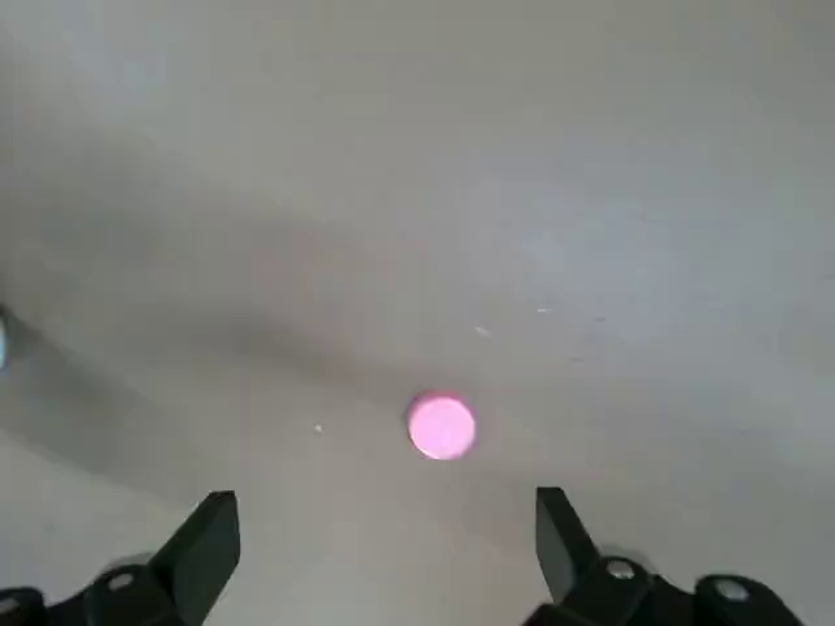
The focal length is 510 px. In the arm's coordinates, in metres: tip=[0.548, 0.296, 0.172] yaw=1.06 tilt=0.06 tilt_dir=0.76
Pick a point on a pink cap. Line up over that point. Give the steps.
Pink cap: at (441, 423)
Spot straight below the gripper: (392, 368)
Offset right in the image ≈ 0.029 m
Offset up in the image ≈ -0.032 m
Image right, in the arm's axes = (cos(yaw), sin(yaw)) = (cos(1.06), sin(1.06)) = (0.489, 0.872)
Image up, in the arm's axes = (-sin(yaw), cos(yaw)) = (-0.872, 0.489)
Move = offset right * image right + offset up * image up = 0.029 * (0.489, 0.872) + (-0.032) * (-0.872, 0.489) = (0.042, 0.010) m
New position = tip + move = (0.548, 0.296) + (0.042, 0.010) = (0.590, 0.306) m
Length of the move = sqrt(0.042^2 + 0.010^2) = 0.043 m
Lined up to begin with (within 0.02 m)? 0.043 >= 0.02, so no
